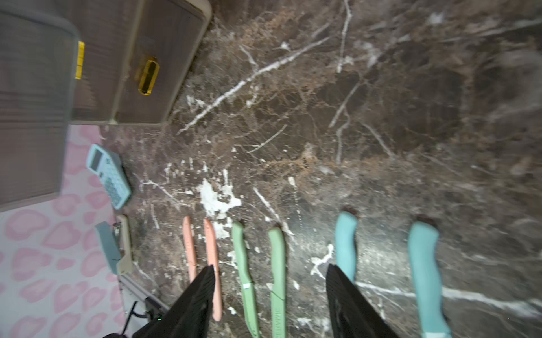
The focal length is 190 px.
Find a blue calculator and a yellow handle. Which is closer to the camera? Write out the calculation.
Blue calculator: pixel (102, 160), depth: about 49.0 cm
Yellow handle: pixel (147, 80), depth: about 26.3 cm
Comparison: 26.3 < 49.0
Closer to the camera: yellow handle
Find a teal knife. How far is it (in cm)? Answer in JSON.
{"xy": [247, 285], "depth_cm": 27.8}
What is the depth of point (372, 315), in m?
0.07
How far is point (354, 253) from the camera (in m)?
0.19
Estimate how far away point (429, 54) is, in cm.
14.1
